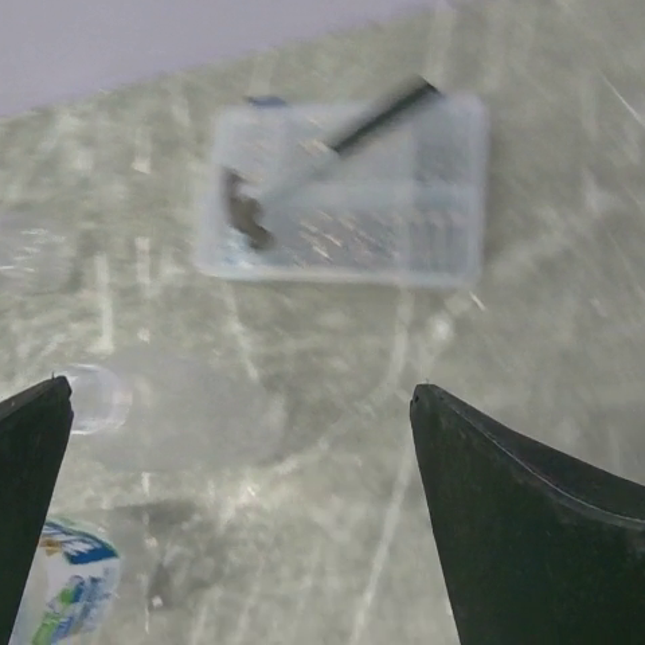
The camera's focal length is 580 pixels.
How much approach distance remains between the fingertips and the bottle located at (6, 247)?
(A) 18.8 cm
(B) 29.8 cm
(B)
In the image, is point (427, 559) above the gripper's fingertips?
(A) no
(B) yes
(A)
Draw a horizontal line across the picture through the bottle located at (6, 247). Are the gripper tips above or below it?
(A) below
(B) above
(A)
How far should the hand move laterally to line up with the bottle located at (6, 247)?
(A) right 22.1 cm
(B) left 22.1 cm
(B)
